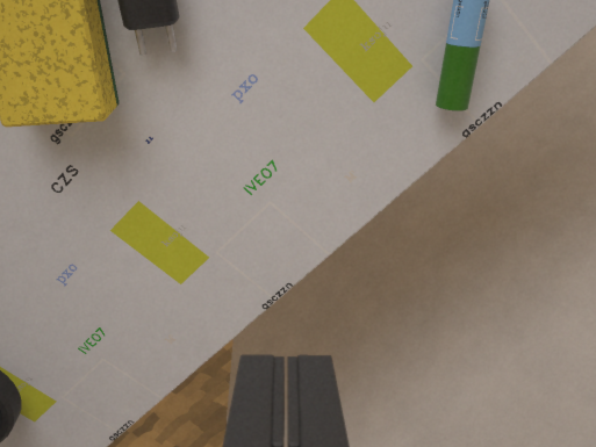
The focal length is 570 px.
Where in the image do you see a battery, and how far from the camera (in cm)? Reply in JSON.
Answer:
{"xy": [462, 49], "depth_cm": 35.3}

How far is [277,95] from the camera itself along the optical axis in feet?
1.246

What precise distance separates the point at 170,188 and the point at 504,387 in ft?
1.374

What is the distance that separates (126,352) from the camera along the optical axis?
0.468 m

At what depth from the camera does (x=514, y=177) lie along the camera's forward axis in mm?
842

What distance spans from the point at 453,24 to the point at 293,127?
0.119m

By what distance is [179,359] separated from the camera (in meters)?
0.474

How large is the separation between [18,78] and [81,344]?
8.92 inches

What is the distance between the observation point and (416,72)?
1.240ft

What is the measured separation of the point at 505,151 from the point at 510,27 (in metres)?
0.566

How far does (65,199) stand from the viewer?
1.328 ft

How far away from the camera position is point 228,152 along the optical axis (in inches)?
15.58

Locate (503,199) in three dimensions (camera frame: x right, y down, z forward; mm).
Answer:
(293, -35, 826)

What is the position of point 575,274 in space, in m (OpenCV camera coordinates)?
(0.306, 0.056, 0.638)

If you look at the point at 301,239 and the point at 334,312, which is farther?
the point at 334,312

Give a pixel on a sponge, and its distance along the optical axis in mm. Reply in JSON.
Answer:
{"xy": [40, 34], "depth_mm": 320}

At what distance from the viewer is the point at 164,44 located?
0.361 meters
